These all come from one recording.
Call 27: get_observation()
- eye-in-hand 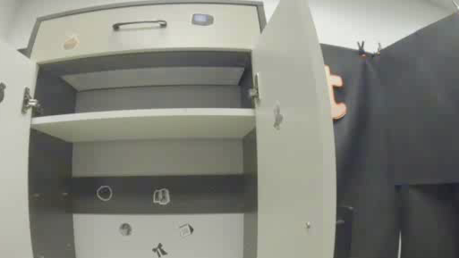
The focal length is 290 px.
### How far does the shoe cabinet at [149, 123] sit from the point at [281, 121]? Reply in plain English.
The point at [281, 121] and the shoe cabinet at [149, 123] sit about 313 mm from each other.

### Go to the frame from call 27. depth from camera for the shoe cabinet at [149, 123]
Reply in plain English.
Relative to the camera, the shoe cabinet at [149, 123] sits at a depth of 613 mm.

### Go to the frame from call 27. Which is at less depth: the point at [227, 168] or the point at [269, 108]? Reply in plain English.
For the point at [227, 168] versus the point at [269, 108], closer to the camera is the point at [269, 108].

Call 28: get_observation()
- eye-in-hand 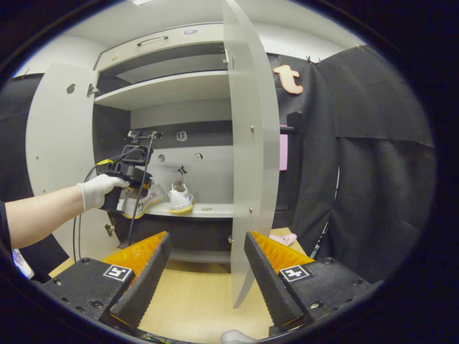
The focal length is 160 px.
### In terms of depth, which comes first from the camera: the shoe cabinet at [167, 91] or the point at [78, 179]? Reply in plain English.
Of the shoe cabinet at [167, 91] and the point at [78, 179], the one in front from the camera's view is the point at [78, 179].

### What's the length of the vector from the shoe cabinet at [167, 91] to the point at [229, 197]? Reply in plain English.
The shoe cabinet at [167, 91] and the point at [229, 197] sit about 567 mm from each other.

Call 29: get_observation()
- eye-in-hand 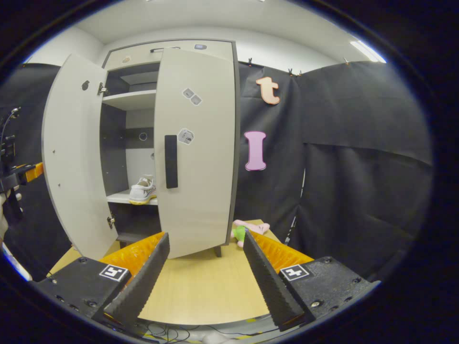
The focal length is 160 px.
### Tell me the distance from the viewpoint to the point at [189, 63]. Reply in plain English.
From the lens, the point at [189, 63] is about 353 mm away.

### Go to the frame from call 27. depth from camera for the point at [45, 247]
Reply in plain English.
Measured from the camera, the point at [45, 247] is 493 mm away.

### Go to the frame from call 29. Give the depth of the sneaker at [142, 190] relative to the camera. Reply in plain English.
The range from the camera to the sneaker at [142, 190] is 441 mm.

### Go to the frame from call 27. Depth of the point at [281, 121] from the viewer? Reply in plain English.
The scene depth at the point at [281, 121] is 425 mm.

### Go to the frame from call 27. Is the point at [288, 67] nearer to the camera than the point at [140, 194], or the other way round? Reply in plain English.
Of the two, the point at [140, 194] and the point at [288, 67], the one nearest the camera is the point at [288, 67].

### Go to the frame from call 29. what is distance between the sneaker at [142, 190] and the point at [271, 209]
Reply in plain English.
The real-world distance between the sneaker at [142, 190] and the point at [271, 209] is approximately 1069 mm.

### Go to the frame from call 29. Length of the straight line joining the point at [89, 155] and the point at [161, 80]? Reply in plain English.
The point at [89, 155] and the point at [161, 80] sit about 357 mm from each other.

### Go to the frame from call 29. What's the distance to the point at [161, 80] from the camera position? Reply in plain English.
The point at [161, 80] appears at a camera distance of 330 mm.

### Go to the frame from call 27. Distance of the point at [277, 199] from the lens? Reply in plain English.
From the lens, the point at [277, 199] is about 420 mm away.

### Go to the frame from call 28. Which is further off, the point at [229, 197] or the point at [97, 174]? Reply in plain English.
Of the point at [229, 197] and the point at [97, 174], the more remote from the camera is the point at [229, 197].

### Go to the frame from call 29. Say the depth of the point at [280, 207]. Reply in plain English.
The camera is separated from the point at [280, 207] by 1246 mm.

